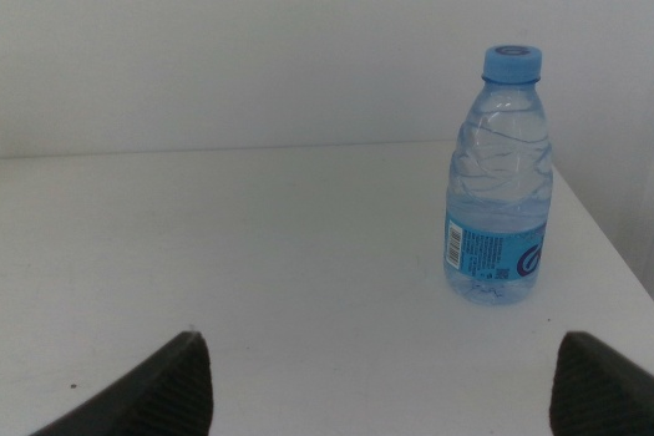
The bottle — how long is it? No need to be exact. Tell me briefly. Maybe 170 mm.
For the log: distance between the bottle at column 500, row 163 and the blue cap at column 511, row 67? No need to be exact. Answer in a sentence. That's roughly 57 mm.
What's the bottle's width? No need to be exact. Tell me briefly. Just about 63 mm.
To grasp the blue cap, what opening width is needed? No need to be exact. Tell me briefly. 30 mm, roughly.
